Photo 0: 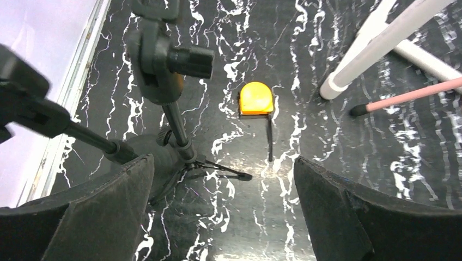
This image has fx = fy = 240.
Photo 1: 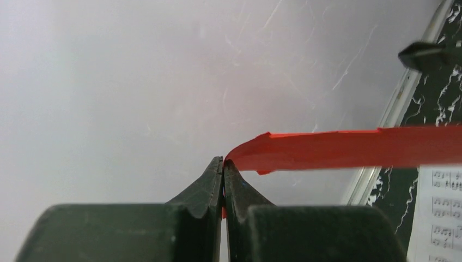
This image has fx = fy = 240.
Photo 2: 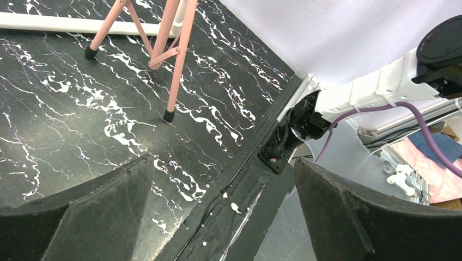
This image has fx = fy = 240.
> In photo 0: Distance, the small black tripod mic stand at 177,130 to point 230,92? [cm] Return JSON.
{"value_cm": 25.8}
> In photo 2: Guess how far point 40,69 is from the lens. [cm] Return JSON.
{"value_cm": 40.9}
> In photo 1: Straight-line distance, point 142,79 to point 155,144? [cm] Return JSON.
{"value_cm": 8.7}
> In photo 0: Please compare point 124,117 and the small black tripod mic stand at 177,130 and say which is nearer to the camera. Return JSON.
{"value": "small black tripod mic stand at 177,130"}
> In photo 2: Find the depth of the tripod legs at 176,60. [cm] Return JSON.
{"value_cm": 38.1}
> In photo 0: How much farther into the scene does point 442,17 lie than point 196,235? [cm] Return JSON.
{"value_cm": 16.7}
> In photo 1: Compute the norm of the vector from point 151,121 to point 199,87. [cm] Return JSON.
{"value_cm": 8.3}
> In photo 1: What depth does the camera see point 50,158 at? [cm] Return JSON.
{"value_cm": 27.7}
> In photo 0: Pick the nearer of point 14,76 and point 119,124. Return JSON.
{"value": "point 14,76"}
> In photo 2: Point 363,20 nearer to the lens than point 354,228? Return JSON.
{"value": false}
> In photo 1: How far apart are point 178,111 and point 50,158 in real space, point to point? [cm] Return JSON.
{"value_cm": 16.2}
